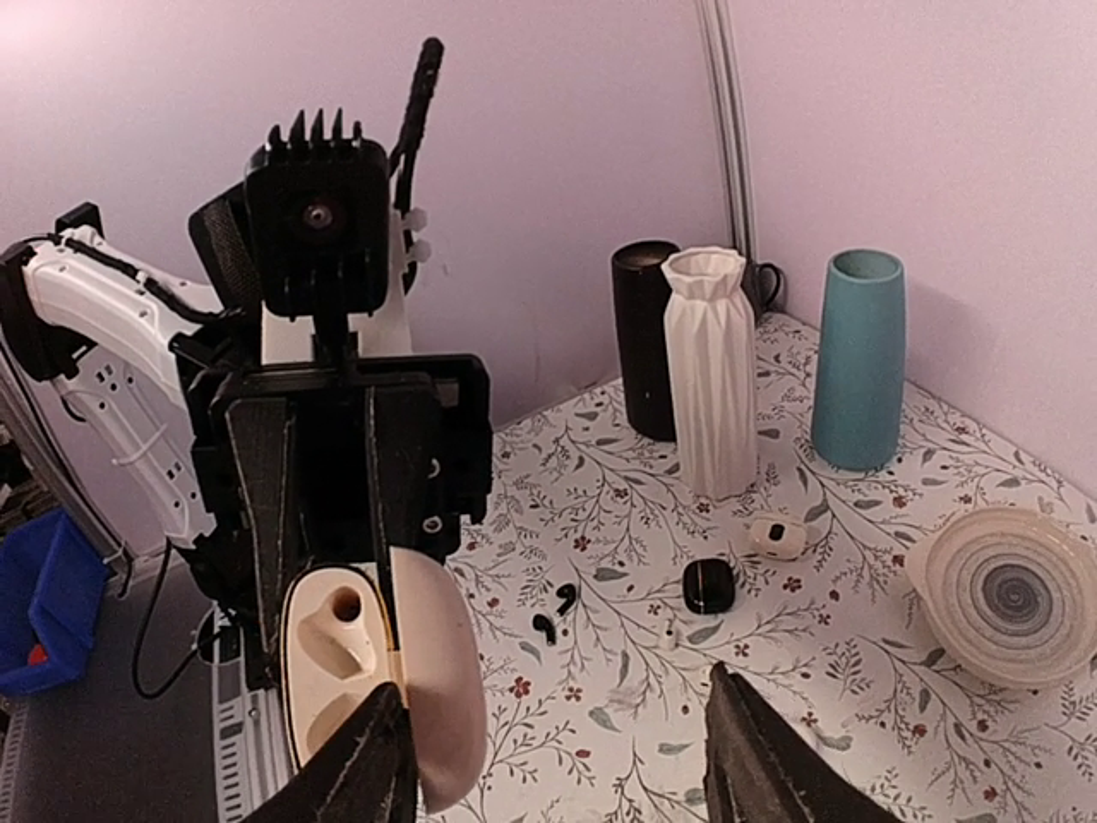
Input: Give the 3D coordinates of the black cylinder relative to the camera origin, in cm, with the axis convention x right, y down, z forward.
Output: [8.9, -11.3, 55.8]
